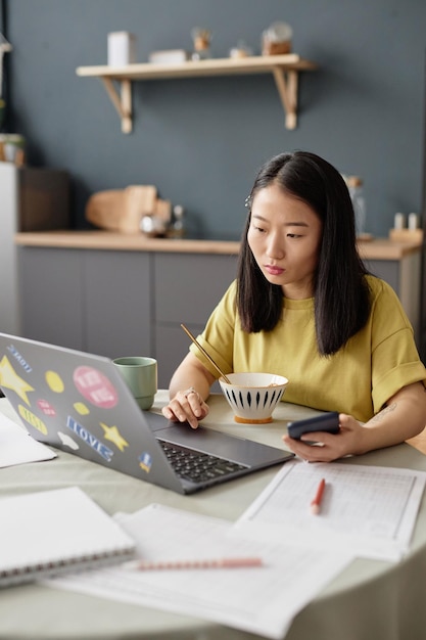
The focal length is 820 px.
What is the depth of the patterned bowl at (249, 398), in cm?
146.9
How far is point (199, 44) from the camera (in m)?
3.707
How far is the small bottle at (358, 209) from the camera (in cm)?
351.4
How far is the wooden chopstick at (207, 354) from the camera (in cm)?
169.6
